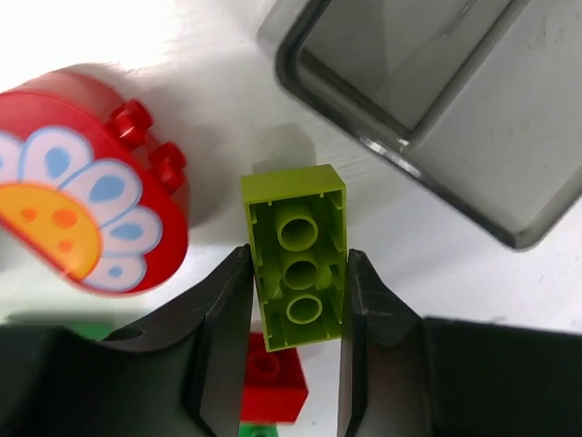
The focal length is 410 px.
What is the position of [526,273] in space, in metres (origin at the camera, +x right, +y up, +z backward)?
(0.116, -0.027, -0.198)

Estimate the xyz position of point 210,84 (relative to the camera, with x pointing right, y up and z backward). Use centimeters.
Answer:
(-2.5, 4.2, -12.9)

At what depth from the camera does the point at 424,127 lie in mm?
150

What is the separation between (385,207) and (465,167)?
3.6 centimetres

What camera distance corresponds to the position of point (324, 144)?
0.146 m

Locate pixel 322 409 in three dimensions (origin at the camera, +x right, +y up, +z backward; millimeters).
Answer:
(5, -27, -59)

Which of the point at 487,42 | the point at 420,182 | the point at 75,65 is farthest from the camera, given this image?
the point at 487,42

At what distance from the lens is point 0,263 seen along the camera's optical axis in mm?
143

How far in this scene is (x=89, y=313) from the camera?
15.9 centimetres

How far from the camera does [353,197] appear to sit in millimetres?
159

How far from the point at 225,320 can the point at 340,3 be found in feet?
0.328

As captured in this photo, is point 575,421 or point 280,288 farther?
point 280,288

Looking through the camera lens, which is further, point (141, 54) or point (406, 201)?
point (406, 201)

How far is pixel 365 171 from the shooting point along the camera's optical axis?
0.155m

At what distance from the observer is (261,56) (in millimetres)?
129

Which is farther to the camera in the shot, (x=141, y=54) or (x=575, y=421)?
(x=141, y=54)

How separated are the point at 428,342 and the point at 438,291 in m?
0.170

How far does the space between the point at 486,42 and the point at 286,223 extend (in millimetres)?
95

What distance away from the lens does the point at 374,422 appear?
1.17 inches

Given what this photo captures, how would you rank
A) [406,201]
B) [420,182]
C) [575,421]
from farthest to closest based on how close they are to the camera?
[406,201] → [420,182] → [575,421]

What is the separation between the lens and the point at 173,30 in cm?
12.1

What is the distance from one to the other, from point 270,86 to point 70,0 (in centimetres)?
6.0

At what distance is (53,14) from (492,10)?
136mm
